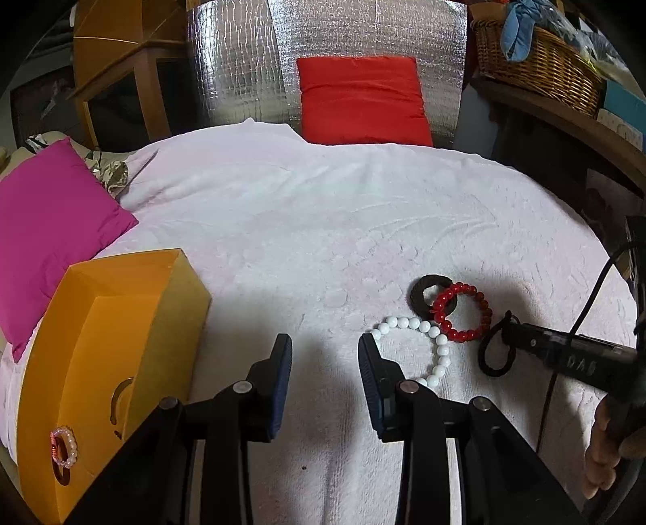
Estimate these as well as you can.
depth of point (x=309, y=465)
(Unit: mm) A rough figure will do. Answer in JSON.

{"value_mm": 126}

checking depth order, point (x=469, y=118) or point (x=140, y=394) nearer the camera? Answer in JSON.

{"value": "point (x=140, y=394)"}

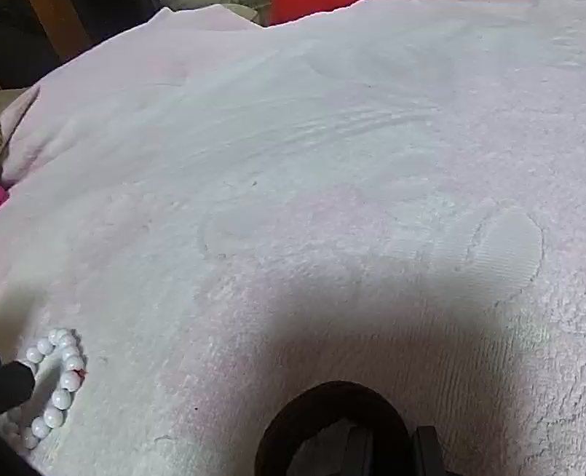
depth of point (x=382, y=41)
(Unit: mm) A rough figure will do. Answer in JSON.

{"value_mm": 360}

checking depth order, point (x=198, y=312) or point (x=278, y=370) nearer the camera? Answer in JSON.

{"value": "point (x=278, y=370)"}

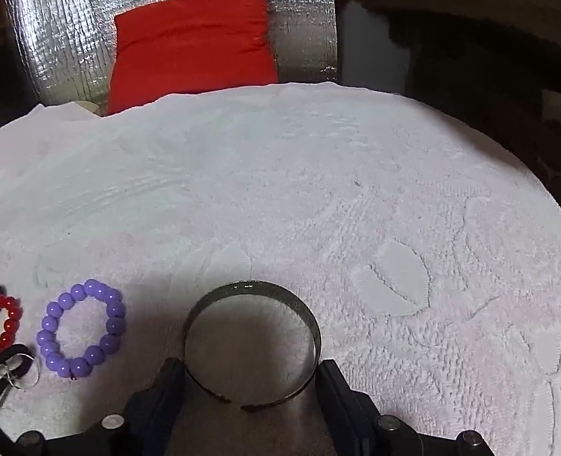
depth of point (x=180, y=385)
(Unit: mm) A rough figure will do. Answer in JSON.

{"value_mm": 94}

checking depth order, point (x=57, y=186) or point (x=373, y=433) nearer the camera? Answer in JSON.

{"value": "point (x=373, y=433)"}

